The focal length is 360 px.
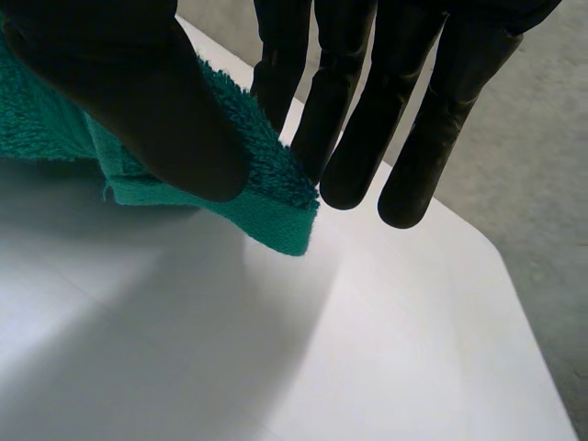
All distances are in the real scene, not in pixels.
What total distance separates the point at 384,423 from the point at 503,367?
0.189m

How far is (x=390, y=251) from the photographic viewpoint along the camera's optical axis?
36.4 cm

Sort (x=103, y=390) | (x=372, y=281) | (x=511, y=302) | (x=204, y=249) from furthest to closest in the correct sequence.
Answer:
(x=511, y=302) > (x=372, y=281) > (x=204, y=249) > (x=103, y=390)

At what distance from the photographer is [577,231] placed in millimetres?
595

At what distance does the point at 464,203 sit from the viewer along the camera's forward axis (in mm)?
634

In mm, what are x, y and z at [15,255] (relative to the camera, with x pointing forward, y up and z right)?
(154, -16, -118)

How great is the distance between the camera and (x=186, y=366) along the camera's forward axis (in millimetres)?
162

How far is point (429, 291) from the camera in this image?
0.344 meters

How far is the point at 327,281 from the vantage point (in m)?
0.269

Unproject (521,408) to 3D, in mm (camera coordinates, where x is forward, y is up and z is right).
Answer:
(291, -155, 187)

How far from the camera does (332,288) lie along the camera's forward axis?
0.264 metres

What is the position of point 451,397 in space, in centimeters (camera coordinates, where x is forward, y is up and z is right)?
(24.8, -12.4, 11.1)

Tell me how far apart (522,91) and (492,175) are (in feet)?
0.445

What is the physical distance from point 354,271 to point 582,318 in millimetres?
608

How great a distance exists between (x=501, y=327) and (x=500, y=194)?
30.4cm

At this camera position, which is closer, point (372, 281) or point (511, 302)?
point (372, 281)

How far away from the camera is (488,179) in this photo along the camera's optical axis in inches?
23.89

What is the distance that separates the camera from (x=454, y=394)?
0.829ft

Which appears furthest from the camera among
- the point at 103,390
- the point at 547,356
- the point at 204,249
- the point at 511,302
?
the point at 547,356

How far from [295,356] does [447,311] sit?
20.0 centimetres

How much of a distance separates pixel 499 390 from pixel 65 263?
32.3cm

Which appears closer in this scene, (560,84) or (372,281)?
(372,281)

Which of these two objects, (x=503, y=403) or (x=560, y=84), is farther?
(x=560, y=84)
